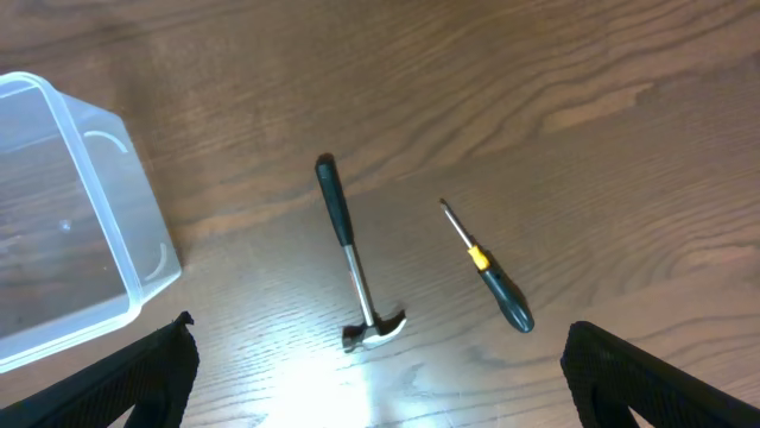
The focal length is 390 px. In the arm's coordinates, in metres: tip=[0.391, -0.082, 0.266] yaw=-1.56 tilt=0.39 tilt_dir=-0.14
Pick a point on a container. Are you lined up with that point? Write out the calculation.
Container: at (88, 256)
Going straight down, the gripper lands at: (360, 237)
Offset right in the image ≈ -0.257 m
Offset up in the image ≈ -0.018 m
Image right, in the arm's axes = (cos(yaw), sin(yaw)) = (cos(-1.56), sin(-1.56)) = (0.011, -1.000)
Image up, in the arm's axes = (-sin(yaw), cos(yaw)) = (1.000, 0.011)
Move = offset right · image right + offset up · image up = -0.257 · (0.011, -1.000) + (-0.018) · (1.000, 0.011) = (-0.021, 0.257) m
Goal = tip + move = (0.391, -0.082) + (-0.021, 0.257) = (0.370, 0.175) m
Length of the move = √((-0.021)² + 0.257²) = 0.258 m
Lined up (within 0.02 m)? 0.258 ≥ 0.02, so no
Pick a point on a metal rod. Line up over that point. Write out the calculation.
Metal rod: at (352, 256)
Going straight down, the gripper lands at: (360, 237)
Offset right in the image ≈ -0.008 m
Offset up in the image ≈ -0.018 m
Image right, in the arm's axes = (cos(yaw), sin(yaw)) = (cos(-1.56), sin(-1.56)) = (0.011, -1.000)
Image up, in the arm's axes = (-sin(yaw), cos(yaw)) = (1.000, 0.011)
Move = offset right · image right + offset up · image up = -0.008 · (0.011, -1.000) + (-0.018) · (1.000, 0.011) = (-0.018, 0.008) m
Goal = tip + move = (0.391, -0.082) + (-0.018, 0.008) = (0.373, -0.074) m
Length of the move = √((-0.018)² + 0.008²) = 0.01970 m
Lined up before the move (within 0.02 m)? 0.01970 < 0.02, so yes
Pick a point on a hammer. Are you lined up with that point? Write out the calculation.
Hammer: at (368, 334)
Going straight down, the gripper lands at: (360, 237)
Offset right in the image ≈ 0.008 m
Offset up in the image ≈ -0.094 m
Image right, in the arm's axes = (cos(yaw), sin(yaw)) = (cos(-1.56), sin(-1.56)) = (0.011, -1.000)
Image up, in the arm's axes = (-sin(yaw), cos(yaw)) = (1.000, 0.011)
Move = offset right · image right + offset up · image up = 0.008 · (0.011, -1.000) + (-0.094) · (1.000, 0.011) = (-0.094, -0.009) m
Goal = tip + move = (0.391, -0.082) + (-0.094, -0.009) = (0.297, -0.091) m
Length of the move = √((-0.094)² + (-0.009)²) = 0.094 m
Lined up (within 0.02 m)? 0.094 ≥ 0.02, so no
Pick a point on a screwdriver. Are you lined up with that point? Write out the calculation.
Screwdriver: at (513, 307)
Going straight down, the gripper lands at: (360, 237)
Offset right in the image ≈ 0.147 m
Offset up in the image ≈ -0.066 m
Image right, in the arm's axes = (cos(yaw), sin(yaw)) = (cos(-1.56), sin(-1.56)) = (0.011, -1.000)
Image up, in the arm's axes = (-sin(yaw), cos(yaw)) = (1.000, 0.011)
Move = offset right · image right + offset up · image up = 0.147 · (0.011, -1.000) + (-0.066) · (1.000, 0.011) = (-0.064, -0.148) m
Goal = tip + move = (0.391, -0.082) + (-0.064, -0.148) = (0.327, -0.230) m
Length of the move = √((-0.064)² + (-0.148)²) = 0.161 m
Lined up (within 0.02 m)? 0.161 ≥ 0.02, so no
